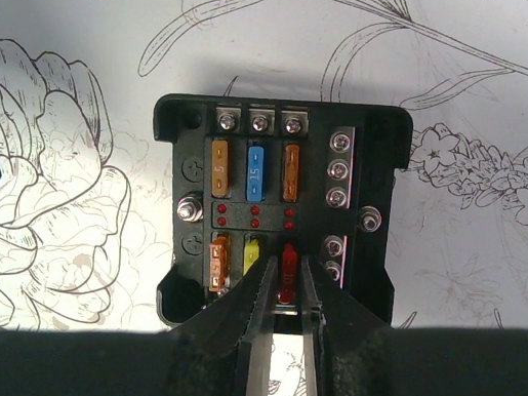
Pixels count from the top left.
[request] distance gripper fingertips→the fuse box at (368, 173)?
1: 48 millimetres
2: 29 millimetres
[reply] 1
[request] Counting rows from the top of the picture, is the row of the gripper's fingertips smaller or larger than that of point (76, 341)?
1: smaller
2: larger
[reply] 1
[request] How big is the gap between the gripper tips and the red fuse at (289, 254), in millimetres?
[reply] 6 millimetres.
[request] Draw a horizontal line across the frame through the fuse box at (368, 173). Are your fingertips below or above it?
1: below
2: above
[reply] 1
